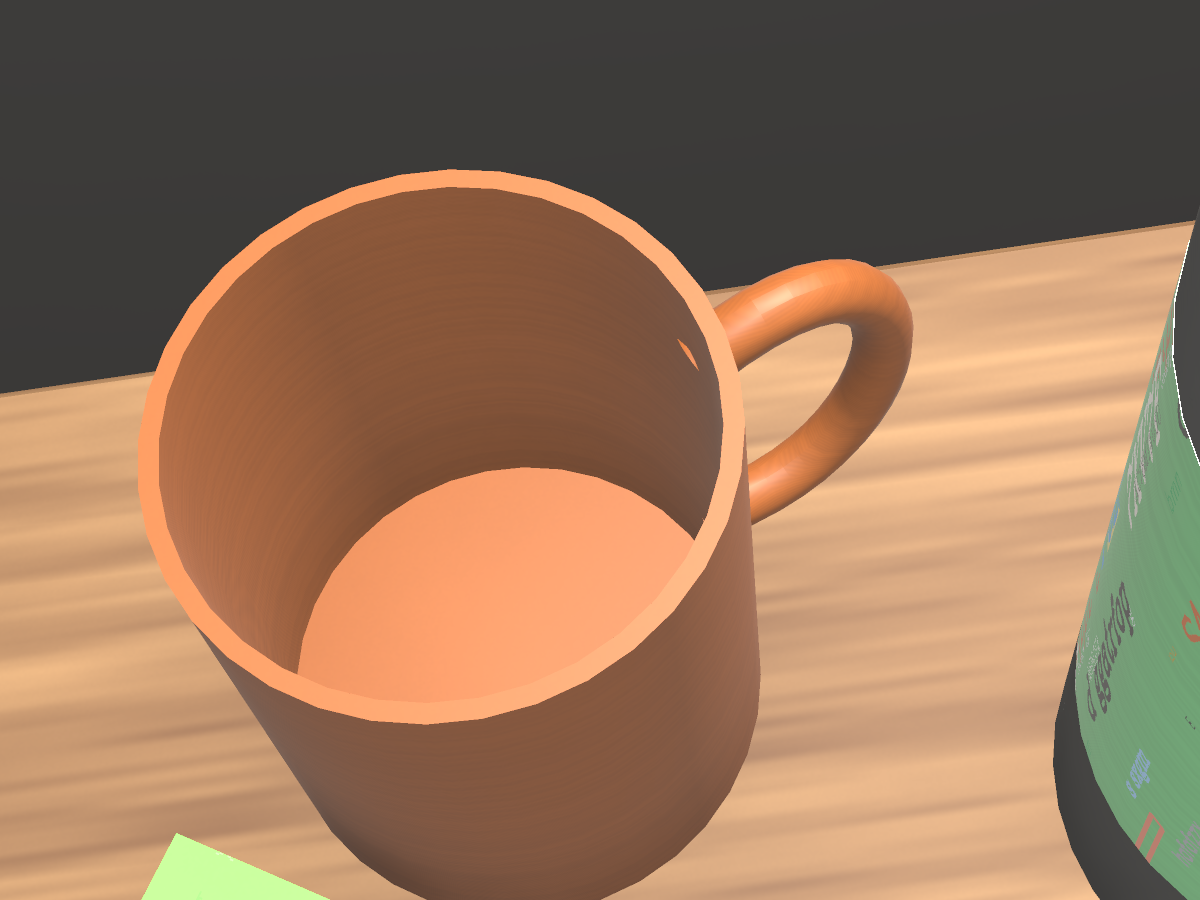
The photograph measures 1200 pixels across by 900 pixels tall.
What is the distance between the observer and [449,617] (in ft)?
1.42

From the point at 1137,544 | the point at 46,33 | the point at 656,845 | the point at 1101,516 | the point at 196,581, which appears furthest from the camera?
the point at 46,33

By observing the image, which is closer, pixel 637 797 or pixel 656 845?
pixel 637 797

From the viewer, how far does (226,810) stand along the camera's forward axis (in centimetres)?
42.5

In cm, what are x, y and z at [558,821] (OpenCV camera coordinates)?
(-0.6, 5.7, 36.7)

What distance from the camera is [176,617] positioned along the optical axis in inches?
17.37

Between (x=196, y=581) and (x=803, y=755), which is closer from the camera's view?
(x=196, y=581)

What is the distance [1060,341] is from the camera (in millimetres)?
450

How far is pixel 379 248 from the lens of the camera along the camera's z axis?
366 mm

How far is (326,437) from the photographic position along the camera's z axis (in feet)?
1.32

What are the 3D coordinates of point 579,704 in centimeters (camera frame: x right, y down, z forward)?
(-0.3, 3.5, 32.6)

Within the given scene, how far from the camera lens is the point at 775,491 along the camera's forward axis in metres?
0.41

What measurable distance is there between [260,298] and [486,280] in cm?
3.9

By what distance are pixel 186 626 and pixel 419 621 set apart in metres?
0.04

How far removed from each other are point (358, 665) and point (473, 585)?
0.99 inches

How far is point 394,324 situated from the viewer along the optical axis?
0.39m

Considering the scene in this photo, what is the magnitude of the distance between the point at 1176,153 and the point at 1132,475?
0.57 m

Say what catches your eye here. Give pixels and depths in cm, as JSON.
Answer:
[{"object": "mug", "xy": [492, 518], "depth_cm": 44.0}]
